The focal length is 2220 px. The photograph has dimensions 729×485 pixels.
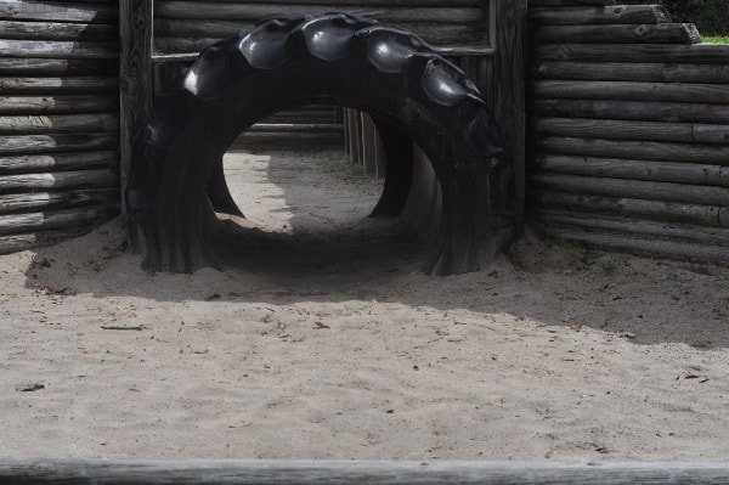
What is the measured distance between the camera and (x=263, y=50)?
45.2 ft

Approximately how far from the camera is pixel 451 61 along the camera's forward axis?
1477cm

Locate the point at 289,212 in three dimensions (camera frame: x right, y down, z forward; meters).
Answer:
(-0.67, -0.27, 19.94)

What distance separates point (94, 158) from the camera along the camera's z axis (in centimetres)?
1485

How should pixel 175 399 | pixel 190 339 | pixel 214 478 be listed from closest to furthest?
pixel 214 478, pixel 175 399, pixel 190 339

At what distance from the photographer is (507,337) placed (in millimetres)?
11674

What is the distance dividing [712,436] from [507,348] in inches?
97.4

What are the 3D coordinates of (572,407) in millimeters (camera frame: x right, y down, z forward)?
(902, 715, 9591)

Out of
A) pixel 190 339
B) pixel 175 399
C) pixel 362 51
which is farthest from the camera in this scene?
pixel 362 51

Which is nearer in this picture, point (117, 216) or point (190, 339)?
point (190, 339)

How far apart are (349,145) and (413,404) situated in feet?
61.5

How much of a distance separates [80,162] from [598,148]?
135 inches

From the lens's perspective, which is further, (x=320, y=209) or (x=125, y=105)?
(x=320, y=209)

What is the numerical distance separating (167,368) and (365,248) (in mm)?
5900

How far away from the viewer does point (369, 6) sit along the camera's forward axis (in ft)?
49.2

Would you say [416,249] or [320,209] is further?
[320,209]

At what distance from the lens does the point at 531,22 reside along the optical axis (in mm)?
14806

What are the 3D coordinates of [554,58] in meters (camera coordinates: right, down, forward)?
(1.26, -1.21, 14.68)

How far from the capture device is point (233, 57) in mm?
13706

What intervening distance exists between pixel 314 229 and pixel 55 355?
7.47 m

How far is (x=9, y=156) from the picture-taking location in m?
14.2

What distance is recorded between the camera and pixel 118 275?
13745 mm

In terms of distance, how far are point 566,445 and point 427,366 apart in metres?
2.06
